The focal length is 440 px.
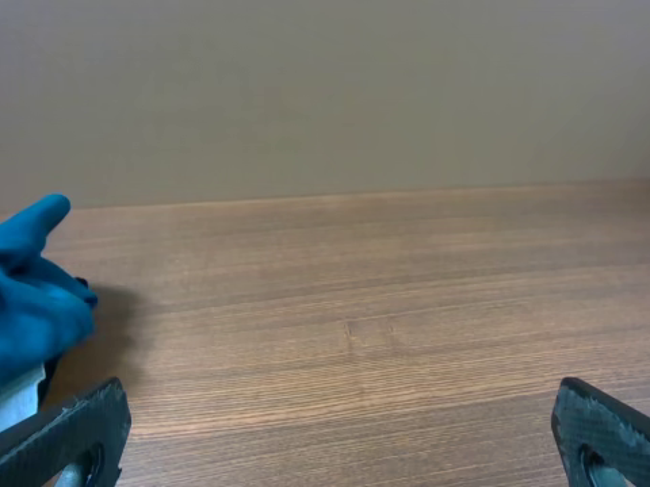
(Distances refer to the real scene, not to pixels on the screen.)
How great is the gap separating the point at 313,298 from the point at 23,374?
0.226 metres

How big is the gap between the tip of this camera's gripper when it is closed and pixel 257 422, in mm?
222

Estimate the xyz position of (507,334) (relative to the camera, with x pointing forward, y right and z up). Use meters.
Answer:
(0.366, 0.155, -0.078)

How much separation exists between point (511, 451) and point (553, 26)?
522 millimetres

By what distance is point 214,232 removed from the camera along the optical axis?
53.0 cm

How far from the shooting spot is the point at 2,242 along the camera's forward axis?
284 millimetres

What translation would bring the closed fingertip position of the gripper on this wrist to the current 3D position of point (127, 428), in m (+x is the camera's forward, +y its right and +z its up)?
(0.003, -0.047, -0.007)

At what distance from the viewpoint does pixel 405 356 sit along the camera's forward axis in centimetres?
34.5

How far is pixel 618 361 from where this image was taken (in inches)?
13.21

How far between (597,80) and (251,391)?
0.609 meters

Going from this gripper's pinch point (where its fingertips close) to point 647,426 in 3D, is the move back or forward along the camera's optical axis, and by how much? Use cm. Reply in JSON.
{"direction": "back", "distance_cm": 2.8}

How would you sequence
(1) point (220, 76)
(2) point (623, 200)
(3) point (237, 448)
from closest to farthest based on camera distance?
(3) point (237, 448), (1) point (220, 76), (2) point (623, 200)

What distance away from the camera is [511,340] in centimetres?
36.1

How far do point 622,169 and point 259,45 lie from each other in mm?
578

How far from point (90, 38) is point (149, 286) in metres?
0.287

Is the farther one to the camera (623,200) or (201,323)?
(623,200)

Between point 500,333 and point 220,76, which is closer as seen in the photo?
point 500,333

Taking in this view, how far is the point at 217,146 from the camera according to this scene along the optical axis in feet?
1.872

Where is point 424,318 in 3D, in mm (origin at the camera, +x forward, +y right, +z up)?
(387, 89, -67)

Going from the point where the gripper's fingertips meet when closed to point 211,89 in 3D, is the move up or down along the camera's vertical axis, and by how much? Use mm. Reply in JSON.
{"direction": "up", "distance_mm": 219}

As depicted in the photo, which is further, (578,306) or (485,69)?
(485,69)

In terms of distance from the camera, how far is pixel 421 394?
0.312 m

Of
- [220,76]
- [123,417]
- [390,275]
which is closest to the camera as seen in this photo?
[123,417]

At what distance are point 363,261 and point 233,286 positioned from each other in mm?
137

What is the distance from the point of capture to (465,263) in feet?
1.526

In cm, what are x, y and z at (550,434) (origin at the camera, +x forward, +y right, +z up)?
(28.0, 14.8, -12.6)

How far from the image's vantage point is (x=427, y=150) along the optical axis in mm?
610
